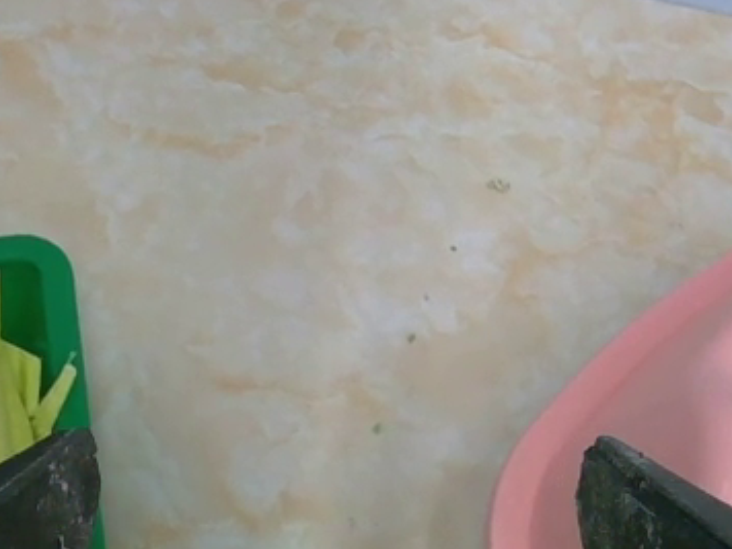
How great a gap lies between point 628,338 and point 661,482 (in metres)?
0.200

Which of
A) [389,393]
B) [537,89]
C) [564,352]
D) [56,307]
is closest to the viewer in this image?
[56,307]

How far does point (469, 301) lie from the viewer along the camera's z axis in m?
0.420

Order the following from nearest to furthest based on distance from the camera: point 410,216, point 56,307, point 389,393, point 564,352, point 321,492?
point 56,307
point 321,492
point 389,393
point 564,352
point 410,216

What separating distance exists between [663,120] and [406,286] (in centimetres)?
19.3

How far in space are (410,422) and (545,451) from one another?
10.4 cm

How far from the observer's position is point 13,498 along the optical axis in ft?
0.358

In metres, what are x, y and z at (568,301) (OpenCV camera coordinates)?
(0.096, 0.013, 0.429)

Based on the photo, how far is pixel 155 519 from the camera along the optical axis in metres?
0.340

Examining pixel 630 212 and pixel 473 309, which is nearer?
pixel 473 309

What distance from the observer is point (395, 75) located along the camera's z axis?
0.490 metres

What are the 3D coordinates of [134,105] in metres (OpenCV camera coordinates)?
(-0.117, -0.084, 0.451)

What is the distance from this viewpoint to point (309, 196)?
0.437 meters

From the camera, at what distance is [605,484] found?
133mm

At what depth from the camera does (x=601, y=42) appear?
1.746 feet

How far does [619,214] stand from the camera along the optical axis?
0.464 metres

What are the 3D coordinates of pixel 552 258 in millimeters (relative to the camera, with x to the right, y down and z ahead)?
(90, -7, 441)

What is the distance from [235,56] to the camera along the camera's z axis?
47.9 centimetres

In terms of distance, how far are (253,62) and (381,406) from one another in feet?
0.673

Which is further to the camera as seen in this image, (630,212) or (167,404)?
(630,212)

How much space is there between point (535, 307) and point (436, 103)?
12.9 centimetres

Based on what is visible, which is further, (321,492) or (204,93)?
(204,93)

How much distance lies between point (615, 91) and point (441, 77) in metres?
0.100
